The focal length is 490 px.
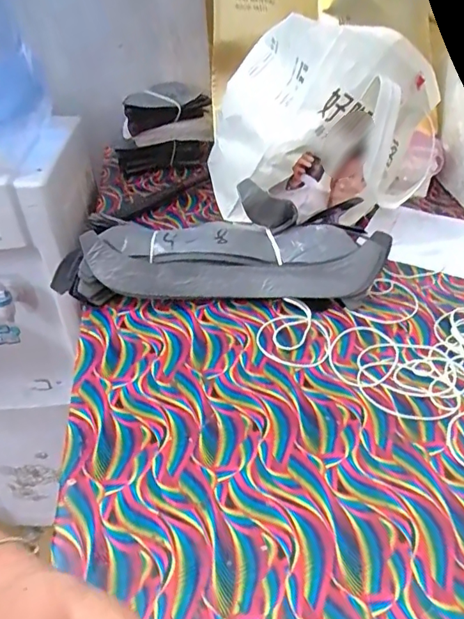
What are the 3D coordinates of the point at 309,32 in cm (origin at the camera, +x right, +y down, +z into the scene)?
(8.6, -30.8, 55.1)

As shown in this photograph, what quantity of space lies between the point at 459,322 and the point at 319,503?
0.845 feet

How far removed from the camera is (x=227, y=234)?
54.0 centimetres

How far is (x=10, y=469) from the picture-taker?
89.4 centimetres

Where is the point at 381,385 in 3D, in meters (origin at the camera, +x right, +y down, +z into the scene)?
(0.132, 0.067, 0.436)

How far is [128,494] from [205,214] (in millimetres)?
439

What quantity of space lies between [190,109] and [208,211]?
0.744 ft

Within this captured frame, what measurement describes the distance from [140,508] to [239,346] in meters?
0.18

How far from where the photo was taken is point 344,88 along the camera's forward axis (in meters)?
0.54

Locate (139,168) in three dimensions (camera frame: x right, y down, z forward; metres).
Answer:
(-0.152, -0.231, 0.810)

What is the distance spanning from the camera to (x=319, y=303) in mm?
523

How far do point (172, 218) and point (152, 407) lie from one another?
345 mm

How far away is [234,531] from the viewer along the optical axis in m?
0.34

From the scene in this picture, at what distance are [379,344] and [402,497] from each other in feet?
0.53

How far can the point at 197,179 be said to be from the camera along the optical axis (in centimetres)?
77.6

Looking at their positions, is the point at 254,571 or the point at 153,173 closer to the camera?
the point at 254,571

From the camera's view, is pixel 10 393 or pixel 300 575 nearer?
pixel 300 575

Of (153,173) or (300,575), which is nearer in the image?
(300,575)

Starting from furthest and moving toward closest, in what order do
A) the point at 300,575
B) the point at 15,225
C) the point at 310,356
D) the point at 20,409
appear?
1. the point at 20,409
2. the point at 15,225
3. the point at 310,356
4. the point at 300,575

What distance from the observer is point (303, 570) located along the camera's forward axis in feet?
1.03

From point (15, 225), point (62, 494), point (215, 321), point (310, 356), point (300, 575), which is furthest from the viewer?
point (15, 225)

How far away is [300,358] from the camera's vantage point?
1.512 feet

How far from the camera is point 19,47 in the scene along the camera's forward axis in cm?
60.4
